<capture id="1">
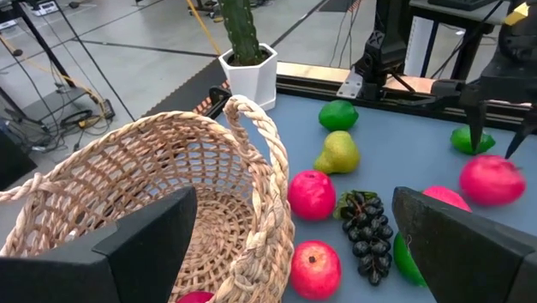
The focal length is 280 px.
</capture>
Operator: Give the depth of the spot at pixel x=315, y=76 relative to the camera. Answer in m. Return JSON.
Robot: {"answer_m": 0.842}
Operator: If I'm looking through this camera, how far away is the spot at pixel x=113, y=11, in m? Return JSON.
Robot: {"answer_m": 5.060}
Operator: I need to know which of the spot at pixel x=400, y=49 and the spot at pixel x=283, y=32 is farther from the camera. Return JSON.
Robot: {"answer": "spot at pixel x=283, y=32"}
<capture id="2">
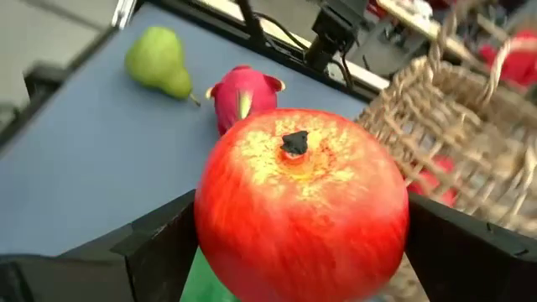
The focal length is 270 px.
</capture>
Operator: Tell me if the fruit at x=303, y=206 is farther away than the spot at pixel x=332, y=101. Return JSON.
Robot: {"answer": false}
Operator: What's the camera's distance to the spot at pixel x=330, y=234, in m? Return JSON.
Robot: {"answer_m": 0.067}
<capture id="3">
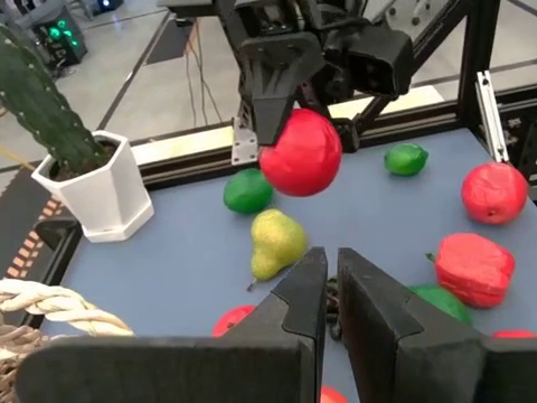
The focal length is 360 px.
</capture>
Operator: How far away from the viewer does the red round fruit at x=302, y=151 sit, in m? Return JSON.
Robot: {"answer_m": 0.259}
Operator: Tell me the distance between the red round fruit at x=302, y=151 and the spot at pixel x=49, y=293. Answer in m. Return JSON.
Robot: {"answer_m": 0.175}
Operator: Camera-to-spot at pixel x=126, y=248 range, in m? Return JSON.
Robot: {"answer_m": 0.618}
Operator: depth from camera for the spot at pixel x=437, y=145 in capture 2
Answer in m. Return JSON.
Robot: {"answer_m": 0.237}
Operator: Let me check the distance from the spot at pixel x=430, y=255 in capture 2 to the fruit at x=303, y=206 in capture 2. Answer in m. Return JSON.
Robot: {"answer_m": 0.046}
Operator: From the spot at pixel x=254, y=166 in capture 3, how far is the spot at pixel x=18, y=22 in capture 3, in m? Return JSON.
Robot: {"answer_m": 4.676}
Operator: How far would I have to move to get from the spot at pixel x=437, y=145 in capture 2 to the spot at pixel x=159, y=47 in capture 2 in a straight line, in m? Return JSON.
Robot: {"answer_m": 0.324}
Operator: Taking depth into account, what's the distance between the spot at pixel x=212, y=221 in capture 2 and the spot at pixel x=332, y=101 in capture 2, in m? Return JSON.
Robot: {"answer_m": 0.547}
